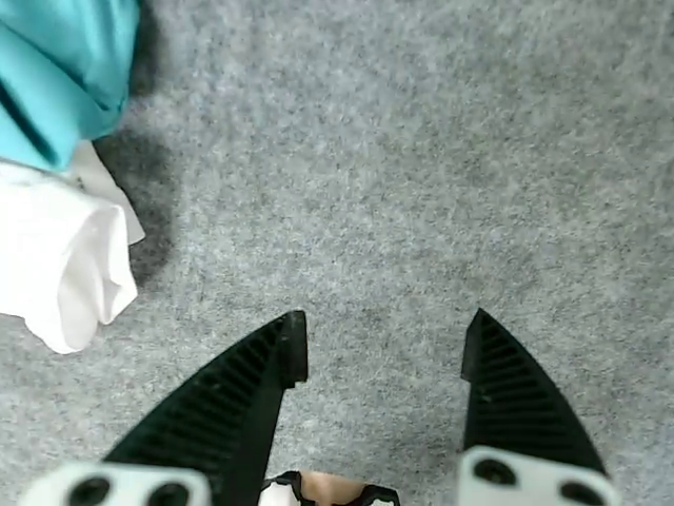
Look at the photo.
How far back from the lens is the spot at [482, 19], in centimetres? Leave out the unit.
13.9
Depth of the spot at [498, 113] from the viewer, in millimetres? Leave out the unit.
151
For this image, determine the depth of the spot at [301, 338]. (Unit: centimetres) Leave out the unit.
12.4
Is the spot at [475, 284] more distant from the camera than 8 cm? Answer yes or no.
Yes
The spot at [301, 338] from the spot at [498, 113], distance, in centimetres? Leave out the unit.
9.4
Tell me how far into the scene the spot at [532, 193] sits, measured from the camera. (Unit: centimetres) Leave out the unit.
16.4
